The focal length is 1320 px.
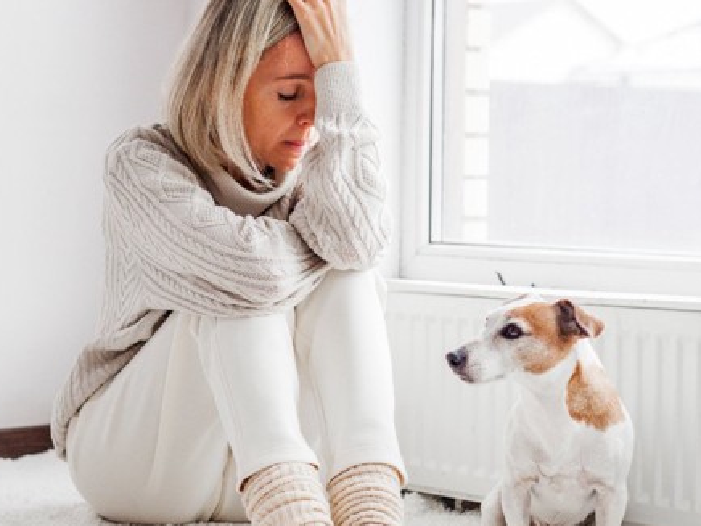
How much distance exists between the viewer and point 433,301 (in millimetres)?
2395

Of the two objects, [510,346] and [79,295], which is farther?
[79,295]

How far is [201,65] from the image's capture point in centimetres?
195

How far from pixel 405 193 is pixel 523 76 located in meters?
0.34

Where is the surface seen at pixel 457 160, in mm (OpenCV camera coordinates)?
(217, -209, 2689)

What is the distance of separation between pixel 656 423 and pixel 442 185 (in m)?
0.81

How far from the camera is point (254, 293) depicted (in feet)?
5.76

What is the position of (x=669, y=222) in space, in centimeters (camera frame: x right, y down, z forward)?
(57, -7, 233)

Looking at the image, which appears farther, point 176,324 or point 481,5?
point 481,5

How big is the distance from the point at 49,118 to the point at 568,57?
43.0 inches

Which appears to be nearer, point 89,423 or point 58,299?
point 89,423

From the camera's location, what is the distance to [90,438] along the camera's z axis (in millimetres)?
2039

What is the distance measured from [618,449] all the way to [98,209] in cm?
143

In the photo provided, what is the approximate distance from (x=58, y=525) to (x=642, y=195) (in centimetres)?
116

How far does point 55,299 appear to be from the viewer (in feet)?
9.33

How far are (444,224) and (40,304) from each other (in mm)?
870

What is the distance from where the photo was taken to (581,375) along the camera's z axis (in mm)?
1892

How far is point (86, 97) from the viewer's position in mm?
2864

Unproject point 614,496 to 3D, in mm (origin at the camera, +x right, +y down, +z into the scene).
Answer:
(379, 334, 1877)

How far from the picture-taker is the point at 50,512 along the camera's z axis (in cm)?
227

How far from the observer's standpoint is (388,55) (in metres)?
2.67
